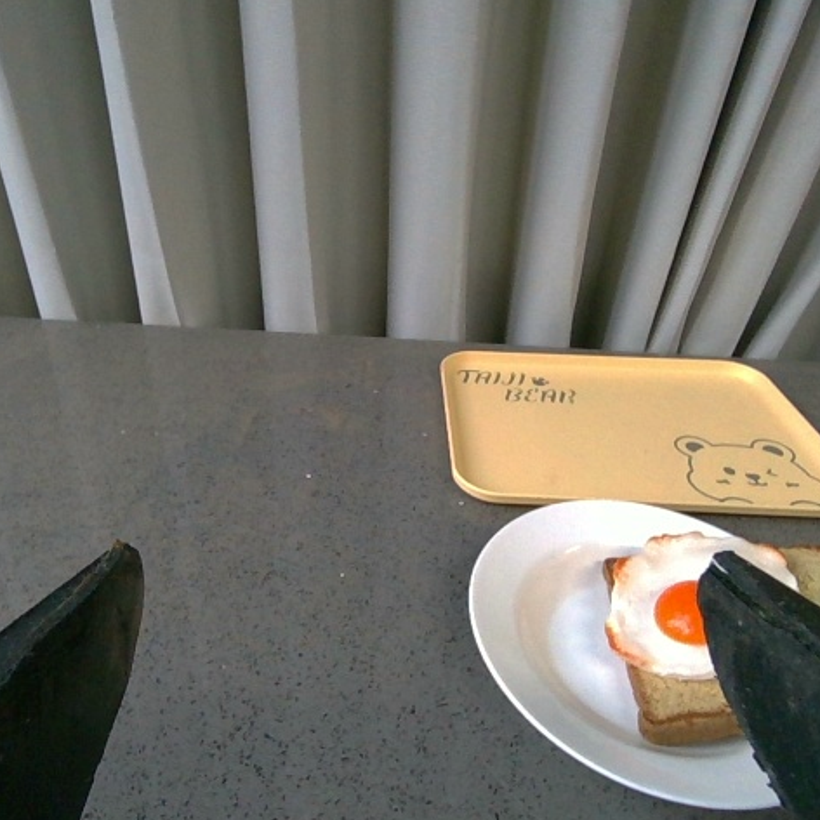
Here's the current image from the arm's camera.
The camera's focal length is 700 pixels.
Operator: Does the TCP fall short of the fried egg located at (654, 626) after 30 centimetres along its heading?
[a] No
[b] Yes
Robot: a
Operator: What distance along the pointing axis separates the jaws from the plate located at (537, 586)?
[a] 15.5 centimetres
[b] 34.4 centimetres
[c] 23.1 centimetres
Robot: c
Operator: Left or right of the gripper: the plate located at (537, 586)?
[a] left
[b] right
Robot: b
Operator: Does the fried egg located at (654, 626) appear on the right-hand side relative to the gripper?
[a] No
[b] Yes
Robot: b
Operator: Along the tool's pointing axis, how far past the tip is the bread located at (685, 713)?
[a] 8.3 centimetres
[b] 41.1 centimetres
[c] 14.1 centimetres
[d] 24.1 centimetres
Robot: c
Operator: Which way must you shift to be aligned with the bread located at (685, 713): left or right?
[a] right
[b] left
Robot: a
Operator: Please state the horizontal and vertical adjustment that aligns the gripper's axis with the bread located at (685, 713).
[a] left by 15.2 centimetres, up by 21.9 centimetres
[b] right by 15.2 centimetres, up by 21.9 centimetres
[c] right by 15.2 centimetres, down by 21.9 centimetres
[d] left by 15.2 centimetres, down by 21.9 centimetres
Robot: c
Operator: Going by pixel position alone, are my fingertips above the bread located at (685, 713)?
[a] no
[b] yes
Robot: b
